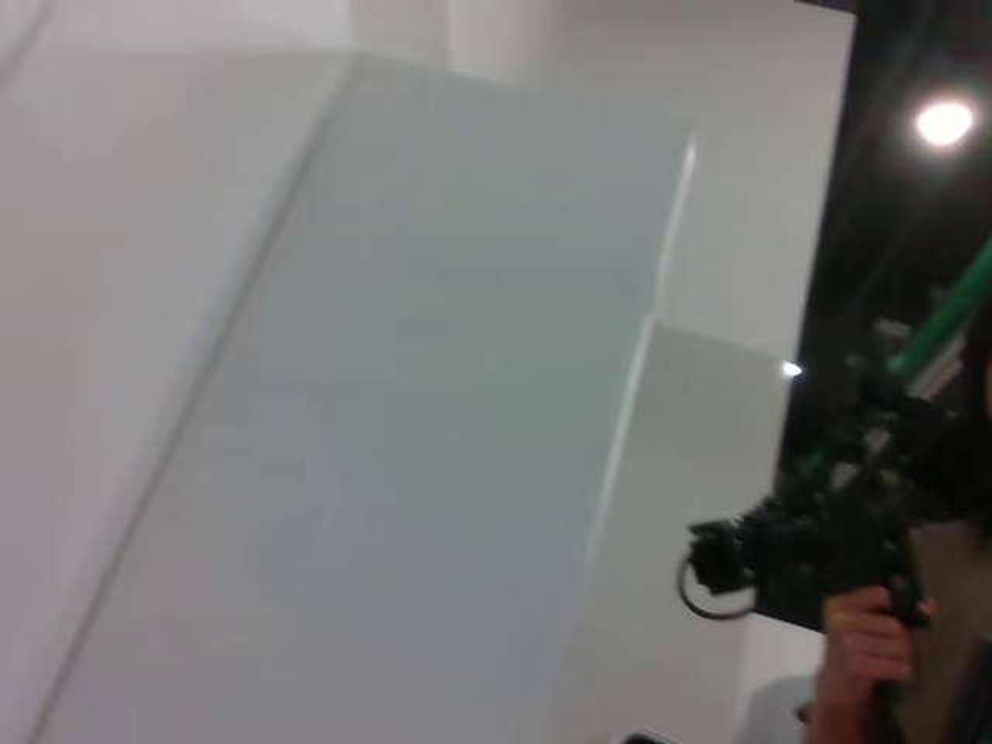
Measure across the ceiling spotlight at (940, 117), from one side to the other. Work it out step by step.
Physical size ~ 16.8 cm
Edges: (928, 105), (960, 137)
Size in pixels = sqrt((960 - 928)**2 + (137 - 105)**2) = 45 px
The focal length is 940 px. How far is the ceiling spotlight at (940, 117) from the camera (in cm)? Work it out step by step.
Depth = focal length * physical size / size in pixels = 940 * 16.8 / 45 = 350.9 cm
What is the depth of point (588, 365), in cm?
87.1
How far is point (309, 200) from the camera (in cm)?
96.4
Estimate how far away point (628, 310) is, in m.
0.893
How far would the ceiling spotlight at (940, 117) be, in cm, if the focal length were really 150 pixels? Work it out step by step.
Depth = focal length * physical size / size in pixels = 150 * 16.8 / 45 = 56.0 cm
